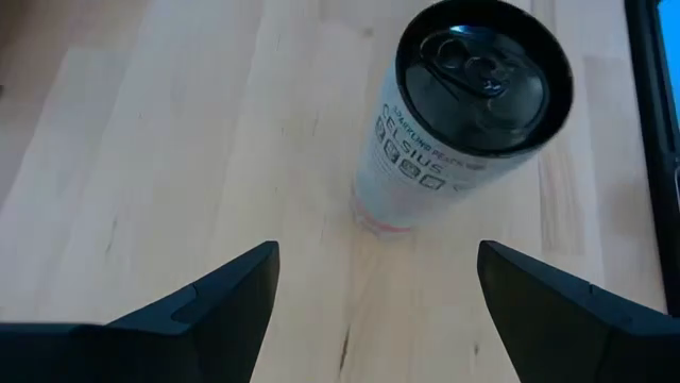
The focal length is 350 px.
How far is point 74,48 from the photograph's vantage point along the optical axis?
0.26m

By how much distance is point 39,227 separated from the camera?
0.23 meters

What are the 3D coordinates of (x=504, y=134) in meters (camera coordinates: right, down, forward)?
(0.051, -0.019, 0.109)

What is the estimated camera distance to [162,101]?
0.849 ft

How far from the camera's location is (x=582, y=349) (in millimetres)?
64

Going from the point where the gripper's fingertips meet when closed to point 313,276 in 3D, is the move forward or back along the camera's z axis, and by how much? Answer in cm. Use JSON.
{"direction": "forward", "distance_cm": 12.7}

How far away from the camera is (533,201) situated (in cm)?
26.3

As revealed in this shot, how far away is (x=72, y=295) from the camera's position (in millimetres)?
221

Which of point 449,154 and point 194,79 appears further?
point 194,79

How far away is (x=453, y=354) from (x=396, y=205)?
0.427 ft

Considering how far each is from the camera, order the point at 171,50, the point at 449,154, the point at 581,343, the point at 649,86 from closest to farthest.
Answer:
the point at 581,343, the point at 449,154, the point at 171,50, the point at 649,86

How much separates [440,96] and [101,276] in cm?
23.9

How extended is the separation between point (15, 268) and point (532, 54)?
0.31 metres

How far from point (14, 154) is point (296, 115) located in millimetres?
201

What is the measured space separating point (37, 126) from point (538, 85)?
316 millimetres

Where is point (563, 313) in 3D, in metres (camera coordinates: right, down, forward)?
(0.044, 0.024, 0.068)

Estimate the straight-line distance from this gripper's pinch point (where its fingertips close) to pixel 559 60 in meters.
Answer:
0.09

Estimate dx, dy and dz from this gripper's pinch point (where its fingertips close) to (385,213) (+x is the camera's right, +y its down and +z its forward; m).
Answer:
(0.013, -0.009, 0.077)

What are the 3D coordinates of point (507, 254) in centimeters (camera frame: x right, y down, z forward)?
(4.4, 1.6, 9.1)

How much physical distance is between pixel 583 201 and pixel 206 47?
12.70 inches

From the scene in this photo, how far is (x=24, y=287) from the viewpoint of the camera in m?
0.22

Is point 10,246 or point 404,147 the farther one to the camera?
point 10,246

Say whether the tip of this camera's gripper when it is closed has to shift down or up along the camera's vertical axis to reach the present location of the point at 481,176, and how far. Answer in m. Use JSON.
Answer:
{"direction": "up", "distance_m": 0.026}

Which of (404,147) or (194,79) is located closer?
(404,147)

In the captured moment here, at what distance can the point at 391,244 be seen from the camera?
0.808ft

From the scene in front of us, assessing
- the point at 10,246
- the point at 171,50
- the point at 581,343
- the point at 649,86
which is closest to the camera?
the point at 581,343

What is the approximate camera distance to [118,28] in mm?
271
